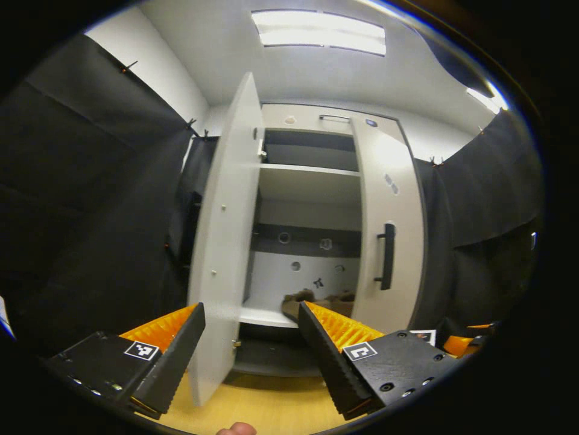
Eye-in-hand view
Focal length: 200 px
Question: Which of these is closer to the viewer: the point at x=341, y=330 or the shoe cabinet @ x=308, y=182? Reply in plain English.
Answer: That would be the point at x=341, y=330.

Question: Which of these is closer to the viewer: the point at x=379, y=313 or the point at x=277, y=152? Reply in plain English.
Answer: That would be the point at x=379, y=313.

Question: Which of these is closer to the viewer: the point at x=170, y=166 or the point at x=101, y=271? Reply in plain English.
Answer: That would be the point at x=101, y=271.

